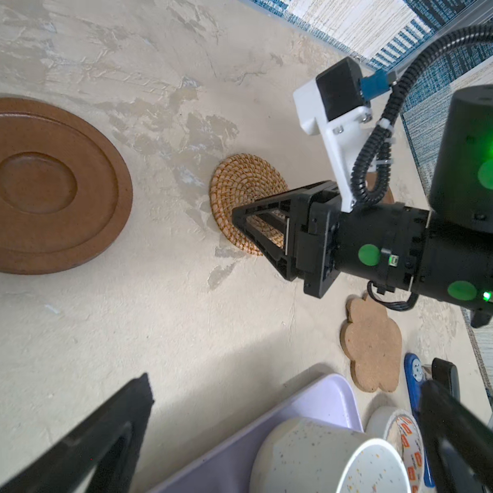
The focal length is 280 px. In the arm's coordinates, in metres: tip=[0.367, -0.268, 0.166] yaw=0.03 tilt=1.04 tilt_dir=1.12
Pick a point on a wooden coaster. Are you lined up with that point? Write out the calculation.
Wooden coaster: at (18, 183)
Where the gripper would land if it went straight down: (154, 381)
Error right in the image ≈ -0.104 m
Error up in the image ≈ 0.110 m
Image right, in the arm's axes = (cos(yaw), sin(yaw)) = (cos(0.03), sin(0.03)) = (1.000, 0.030)
Image up, in the arm's axes = (-sin(yaw), cos(yaw)) = (-0.030, 1.000)
Move = error right · image right + error up · image up = -0.104 · (1.000, 0.030) + 0.110 · (-0.030, 1.000) = (-0.107, 0.107) m
New position = tip + move = (0.367, -0.268) + (-0.107, 0.107) = (0.260, -0.161) m
Length of the move = √((-0.107)² + 0.107²) = 0.151 m
Lined up (within 0.02 m)? 0.151 ≥ 0.02, so no
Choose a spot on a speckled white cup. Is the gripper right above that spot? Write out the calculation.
Speckled white cup: at (314, 456)
Where the gripper would land if it went straight down: (154, 381)
Error right in the image ≈ 0.090 m
Error up in the image ≈ -0.043 m
Image right, in the arm's axes = (cos(yaw), sin(yaw)) = (cos(0.03), sin(0.03)) = (1.000, 0.030)
Image up, in the arm's axes = (-sin(yaw), cos(yaw)) = (-0.030, 1.000)
Move = error right · image right + error up · image up = 0.090 · (1.000, 0.030) + (-0.043) · (-0.030, 1.000) = (0.091, -0.040) m
New position = tip + move = (0.367, -0.268) + (0.091, -0.040) = (0.458, -0.308) m
Length of the move = √(0.091² + (-0.040)²) = 0.099 m
Lined up (within 0.02 m)? 0.099 ≥ 0.02, so no
